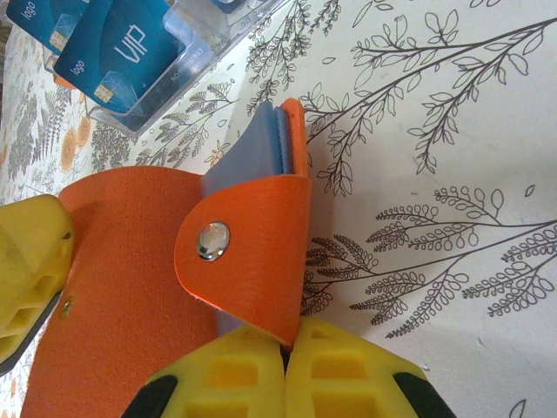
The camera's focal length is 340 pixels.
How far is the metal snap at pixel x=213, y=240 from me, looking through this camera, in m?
0.080 m
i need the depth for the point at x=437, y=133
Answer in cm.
9.5 cm
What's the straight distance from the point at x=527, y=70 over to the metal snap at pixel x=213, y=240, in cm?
8.6 cm
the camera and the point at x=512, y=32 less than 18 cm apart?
Yes
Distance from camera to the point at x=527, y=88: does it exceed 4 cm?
Yes
